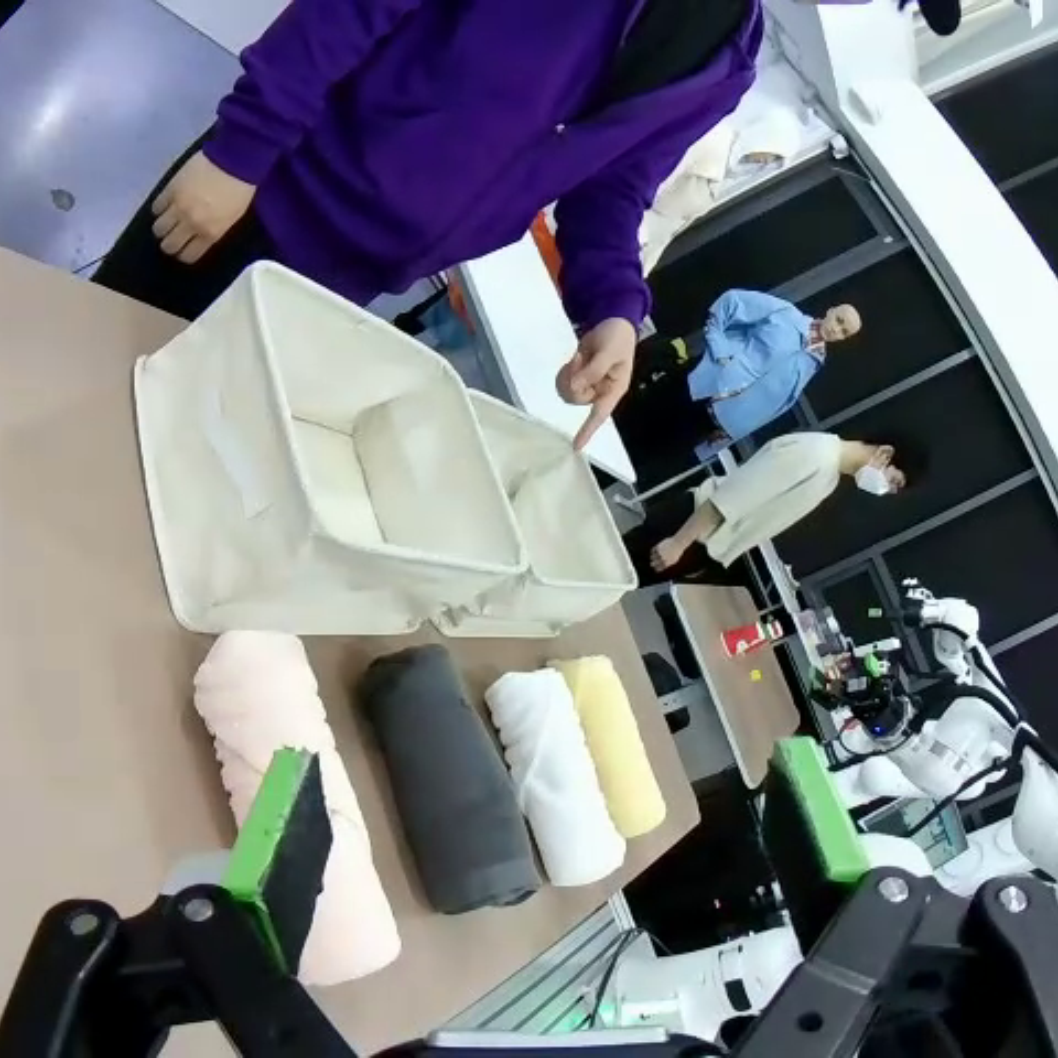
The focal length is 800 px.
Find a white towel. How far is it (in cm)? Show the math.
Location: (530, 704)
Opposite edges: (517, 673), (592, 880)
Span in the image = √((592 − 517)² + (880 − 673)²) = 220 px
Real span ≈ 20.9 cm
Depth = focal length × real span ÷ span in the image = 800 × 20.9 ÷ 220 = 76.0 cm
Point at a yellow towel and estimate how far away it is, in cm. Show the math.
Location: (605, 706)
Opposite edges: (581, 661), (648, 829)
Span in the image = √((648 − 581)² + (829 − 661)²) = 181 px
Real span ≈ 21.1 cm
Depth = focal length × real span ÷ span in the image = 800 × 21.1 ÷ 181 = 93.3 cm
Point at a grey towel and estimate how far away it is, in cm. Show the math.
Location: (461, 821)
Opposite edges: (404, 650), (491, 905)
Span in the image = √((491 − 404)² + (905 − 650)²) = 269 px
Real span ≈ 20.2 cm
Depth = focal length × real span ÷ span in the image = 800 × 20.2 ÷ 269 = 60.1 cm
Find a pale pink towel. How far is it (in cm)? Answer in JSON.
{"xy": [256, 688], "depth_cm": 44.0}
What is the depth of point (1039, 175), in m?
3.625
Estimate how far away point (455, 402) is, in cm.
72.7
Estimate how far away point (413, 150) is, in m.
0.697
